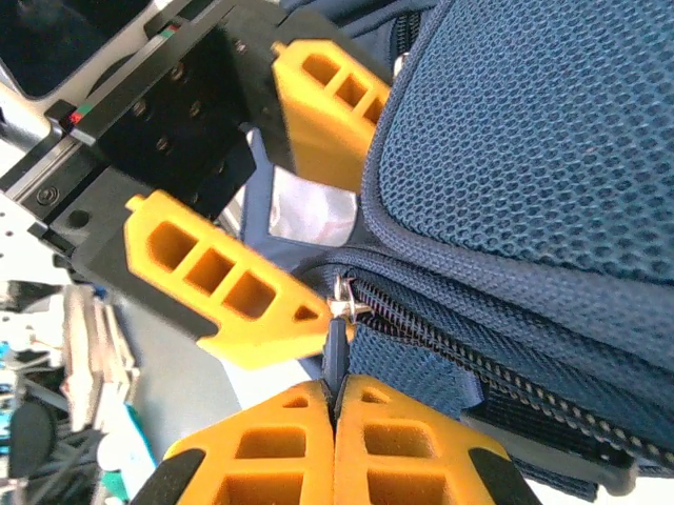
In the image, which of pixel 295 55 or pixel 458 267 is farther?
pixel 295 55

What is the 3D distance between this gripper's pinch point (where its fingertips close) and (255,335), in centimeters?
3.1

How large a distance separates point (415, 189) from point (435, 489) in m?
0.06

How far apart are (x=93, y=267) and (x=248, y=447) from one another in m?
0.07

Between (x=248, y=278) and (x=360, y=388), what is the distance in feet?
0.15

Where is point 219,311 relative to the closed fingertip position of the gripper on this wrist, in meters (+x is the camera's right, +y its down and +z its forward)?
(-0.033, -0.020, 0.016)

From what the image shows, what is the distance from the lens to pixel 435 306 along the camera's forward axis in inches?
3.75

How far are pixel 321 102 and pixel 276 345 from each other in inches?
2.98

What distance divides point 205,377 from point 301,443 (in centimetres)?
46.6

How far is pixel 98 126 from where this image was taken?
0.12 metres

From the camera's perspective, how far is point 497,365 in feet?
0.28

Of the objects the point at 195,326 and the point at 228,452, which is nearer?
the point at 228,452

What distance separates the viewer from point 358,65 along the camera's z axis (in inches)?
5.25

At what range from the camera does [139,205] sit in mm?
109

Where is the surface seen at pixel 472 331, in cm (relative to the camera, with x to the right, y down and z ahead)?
(2.9, 1.7, 8.8)

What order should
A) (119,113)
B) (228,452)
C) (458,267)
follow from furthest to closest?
(119,113), (458,267), (228,452)

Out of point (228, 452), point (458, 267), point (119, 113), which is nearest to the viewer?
point (228, 452)

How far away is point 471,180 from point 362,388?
5.1 cm

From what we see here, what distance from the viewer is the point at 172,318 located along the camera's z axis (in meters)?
0.11

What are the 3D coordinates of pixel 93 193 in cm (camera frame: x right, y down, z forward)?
(-6.9, -1.6, 11.5)

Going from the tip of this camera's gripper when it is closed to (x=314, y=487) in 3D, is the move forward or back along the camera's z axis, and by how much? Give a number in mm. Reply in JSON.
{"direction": "back", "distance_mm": 39}

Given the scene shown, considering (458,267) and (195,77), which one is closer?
(458,267)

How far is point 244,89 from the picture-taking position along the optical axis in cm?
14.7

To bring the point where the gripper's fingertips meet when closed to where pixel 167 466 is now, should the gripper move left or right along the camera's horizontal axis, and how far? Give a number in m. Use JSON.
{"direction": "left", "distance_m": 0.025}

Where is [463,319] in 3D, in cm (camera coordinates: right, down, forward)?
(2.7, 1.5, 9.0)

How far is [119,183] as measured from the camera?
115mm

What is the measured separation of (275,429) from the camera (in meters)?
0.07
